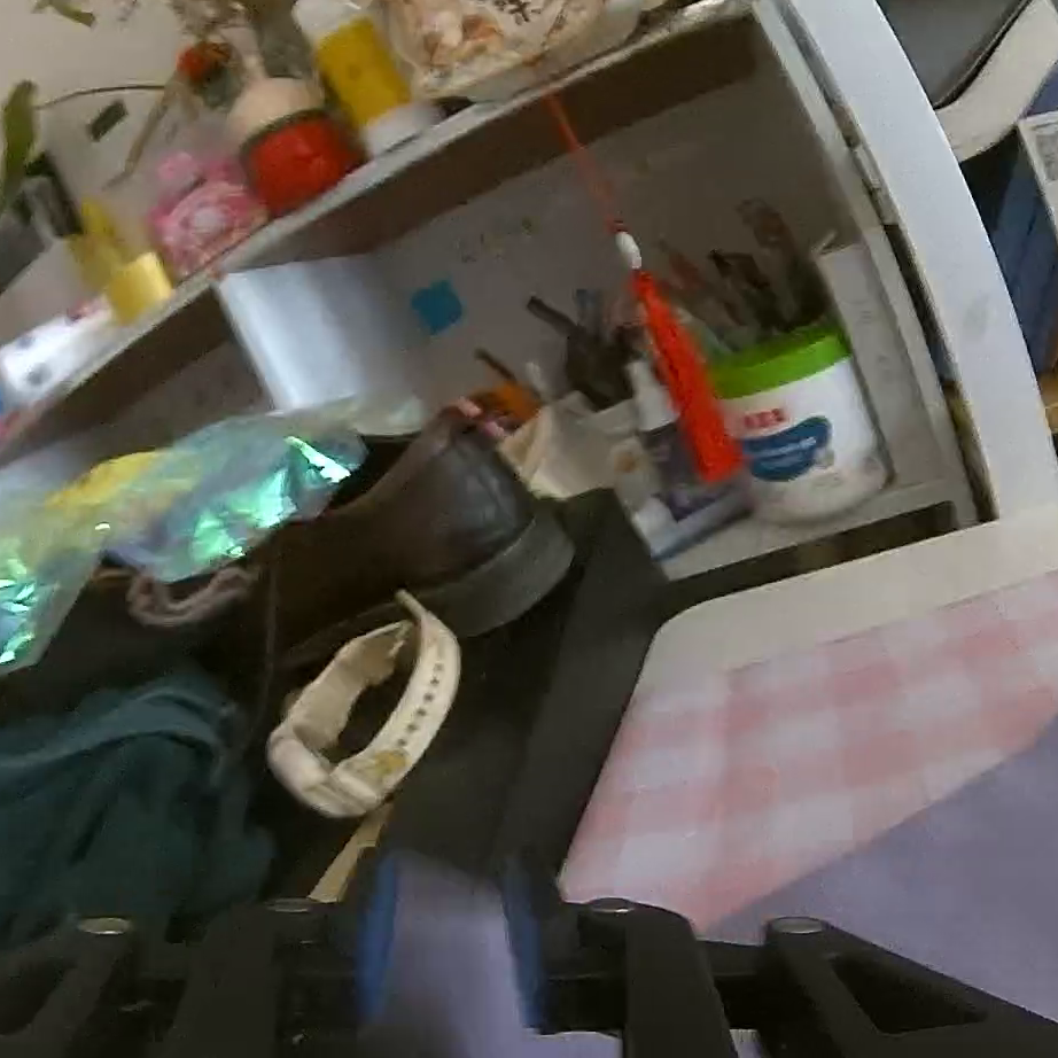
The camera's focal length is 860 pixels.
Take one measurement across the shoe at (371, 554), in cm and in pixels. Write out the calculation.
Real span ≈ 13.4 cm
Opposite edges: (277, 588), (535, 498)
Apparent span = √((535 − 277)² + (588 − 498)²) = 273 px
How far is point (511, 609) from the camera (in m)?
0.374
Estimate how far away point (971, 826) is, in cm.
20.6
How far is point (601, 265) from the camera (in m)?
0.649
